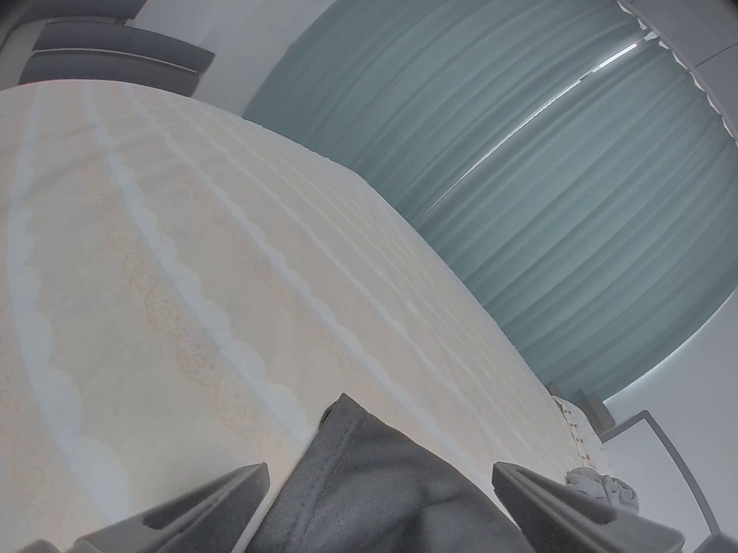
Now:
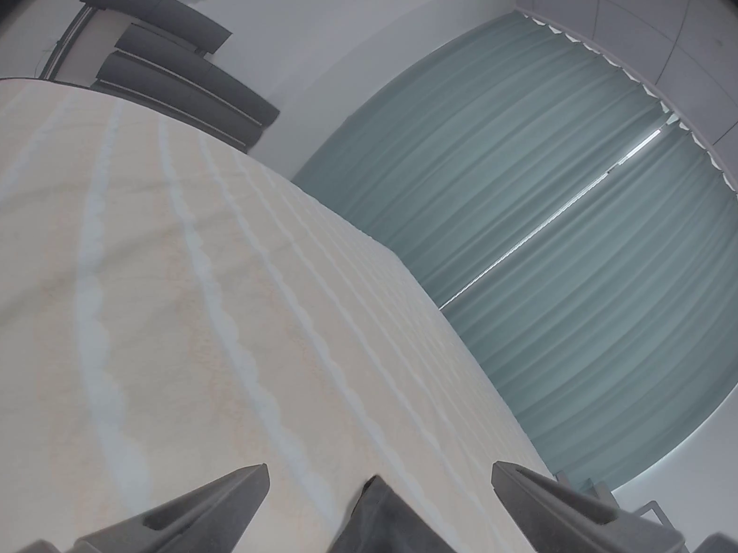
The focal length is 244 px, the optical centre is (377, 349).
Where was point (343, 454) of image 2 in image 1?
[279, 325]
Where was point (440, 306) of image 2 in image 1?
[414, 224]
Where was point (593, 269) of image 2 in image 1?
[572, 175]
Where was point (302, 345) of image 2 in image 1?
[233, 231]
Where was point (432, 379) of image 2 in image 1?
[401, 277]
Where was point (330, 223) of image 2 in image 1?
[276, 142]
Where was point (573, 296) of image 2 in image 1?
[553, 203]
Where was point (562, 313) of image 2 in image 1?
[542, 221]
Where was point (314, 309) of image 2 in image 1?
[250, 204]
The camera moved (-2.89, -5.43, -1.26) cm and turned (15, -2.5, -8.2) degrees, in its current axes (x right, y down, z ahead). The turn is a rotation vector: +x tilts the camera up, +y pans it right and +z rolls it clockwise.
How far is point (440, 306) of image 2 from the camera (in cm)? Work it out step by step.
Same point in image 1: (414, 224)
Lens distortion: too large to triangulate
Estimated depth ≈ 141.3 cm
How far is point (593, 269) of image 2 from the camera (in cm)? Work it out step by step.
Same point in image 1: (572, 175)
Lens distortion: too large to triangulate
Estimated depth ≈ 104.6 cm
